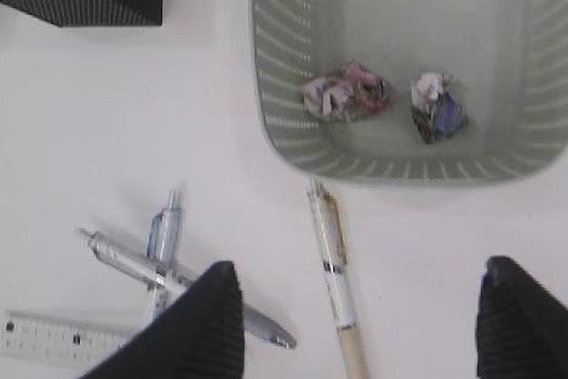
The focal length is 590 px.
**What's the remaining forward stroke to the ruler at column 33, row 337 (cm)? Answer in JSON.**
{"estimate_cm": 20.7}

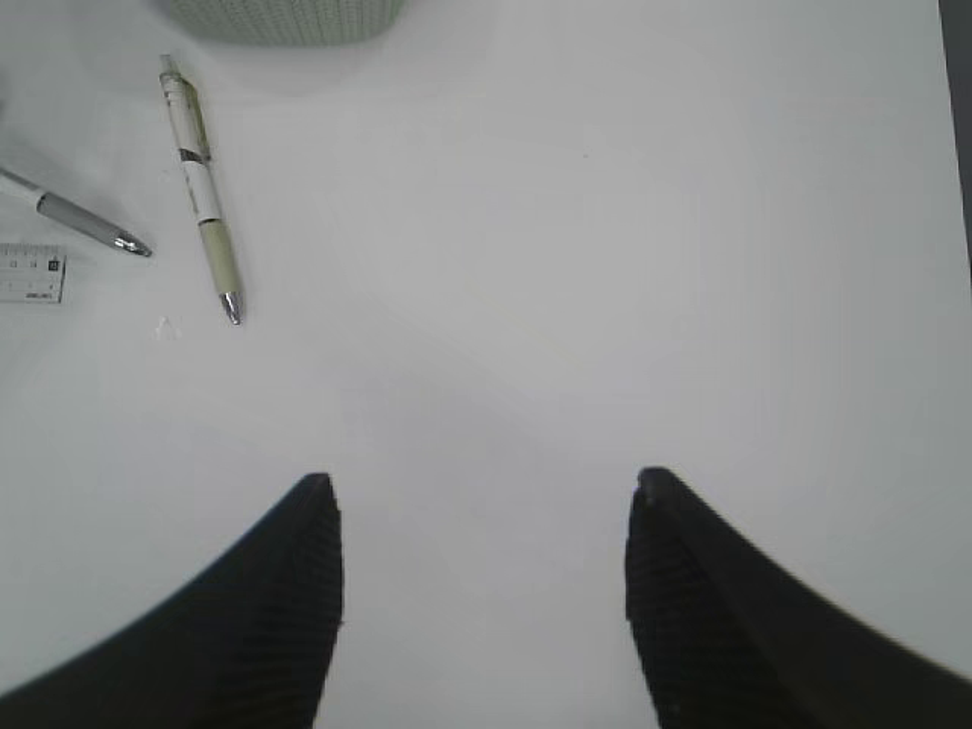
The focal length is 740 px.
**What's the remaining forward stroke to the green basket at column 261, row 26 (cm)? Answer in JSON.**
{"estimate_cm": 31.5}

